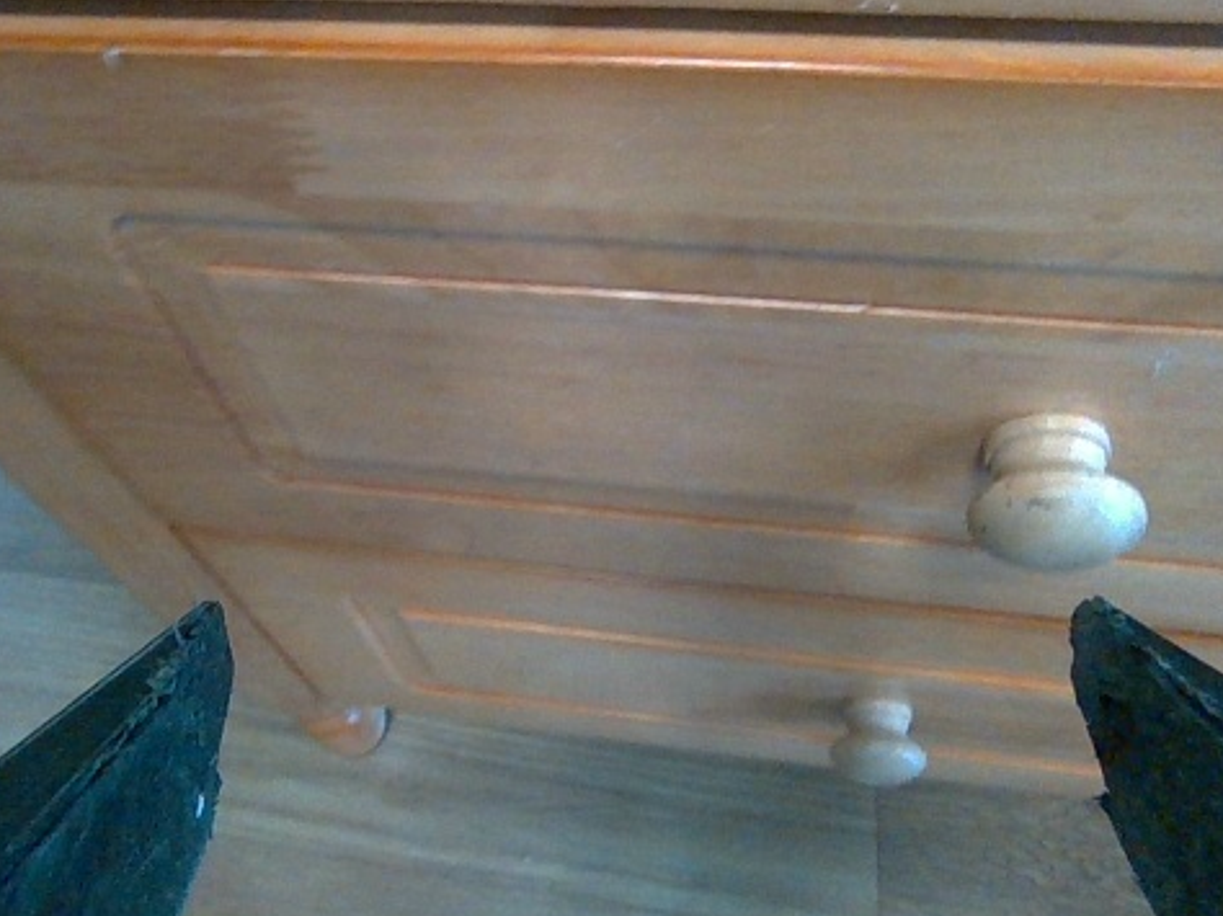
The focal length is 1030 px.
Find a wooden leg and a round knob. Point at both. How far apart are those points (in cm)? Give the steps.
Wooden leg: at (354, 728), depth ≈ 44.7 cm
Round knob: at (1053, 514), depth ≈ 14.8 cm
Gap in the image plane ≈ 20.3 cm
Depth gap = 44.7 − 14.8 = 29.9 cm
Distance = √(gap in the image plane² + depth gap²) = √(20.3² + 29.9²) = 36.1 cm
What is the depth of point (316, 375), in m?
0.182
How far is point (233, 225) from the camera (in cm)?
15.1
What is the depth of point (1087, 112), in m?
0.112
